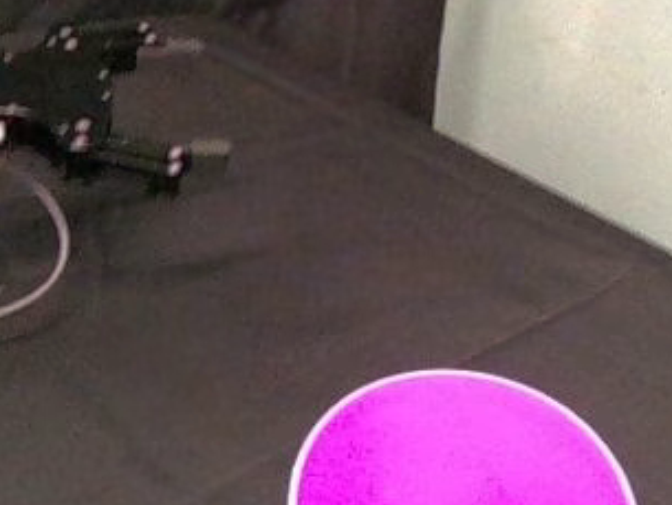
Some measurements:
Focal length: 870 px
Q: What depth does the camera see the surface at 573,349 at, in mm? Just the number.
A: 445
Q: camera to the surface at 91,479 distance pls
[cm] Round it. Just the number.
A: 35
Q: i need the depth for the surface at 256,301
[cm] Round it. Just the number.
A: 47
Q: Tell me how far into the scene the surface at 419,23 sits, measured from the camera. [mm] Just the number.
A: 897
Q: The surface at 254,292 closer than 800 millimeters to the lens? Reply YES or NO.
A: YES.
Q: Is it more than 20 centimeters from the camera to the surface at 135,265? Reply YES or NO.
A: YES.
